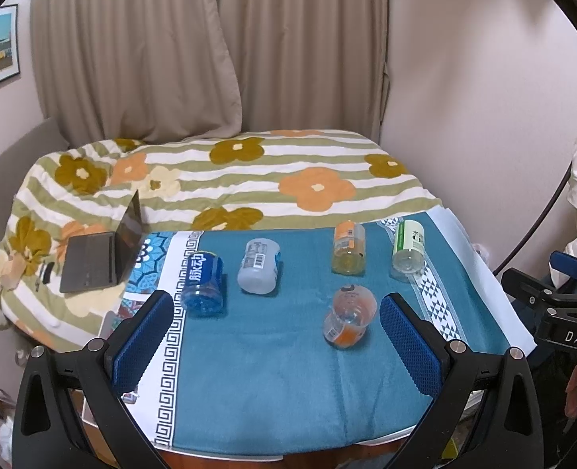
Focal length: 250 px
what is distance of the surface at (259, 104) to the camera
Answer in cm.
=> 129.1 centimetres
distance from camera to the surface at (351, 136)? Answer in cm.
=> 129.5 centimetres
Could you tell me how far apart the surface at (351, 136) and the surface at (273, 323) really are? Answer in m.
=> 1.228 metres
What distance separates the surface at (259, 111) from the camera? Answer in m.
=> 1.320 metres
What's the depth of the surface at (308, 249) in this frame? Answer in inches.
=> 18.1 inches
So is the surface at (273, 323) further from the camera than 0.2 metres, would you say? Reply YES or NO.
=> YES
